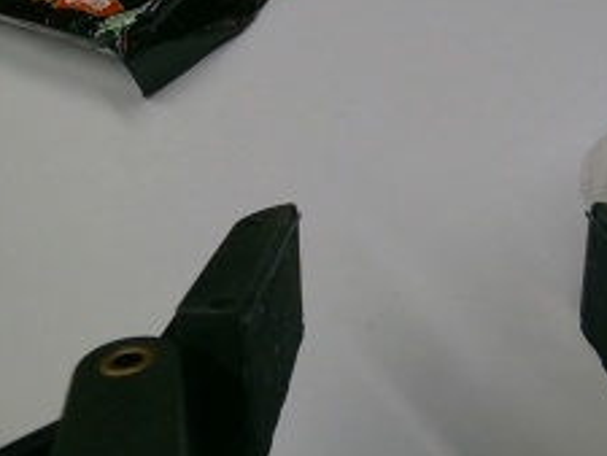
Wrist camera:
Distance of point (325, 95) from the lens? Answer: Roughly 249 millimetres.
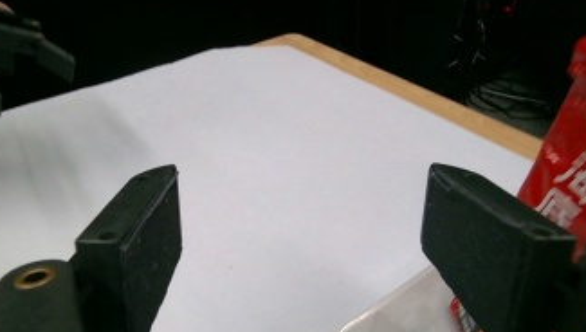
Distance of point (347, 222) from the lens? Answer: Roughly 350 millimetres.
